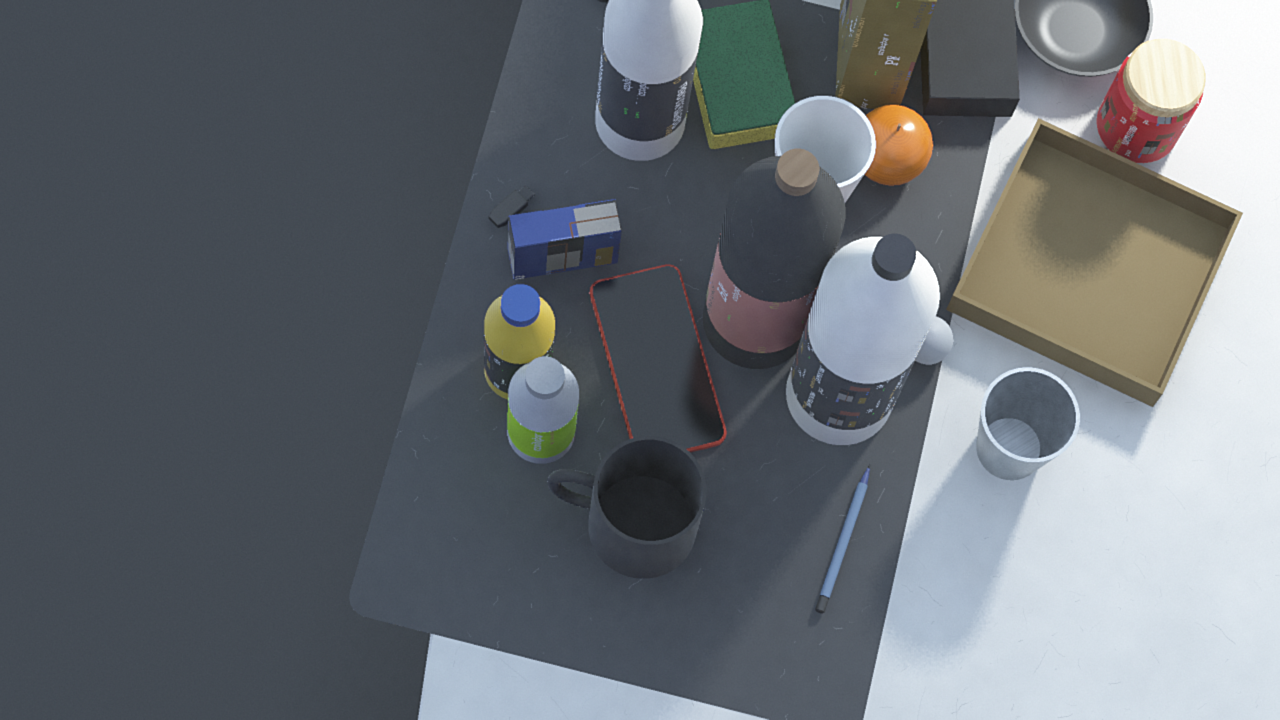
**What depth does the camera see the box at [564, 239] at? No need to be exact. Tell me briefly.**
The camera is separated from the box at [564, 239] by 7 feet.

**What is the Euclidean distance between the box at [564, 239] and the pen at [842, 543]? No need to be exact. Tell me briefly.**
Between the box at [564, 239] and the pen at [842, 543], the distance is 1 foot.

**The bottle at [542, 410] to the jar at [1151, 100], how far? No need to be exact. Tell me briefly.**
As the crow flies, the bottle at [542, 410] to the jar at [1151, 100] is 2 feet.

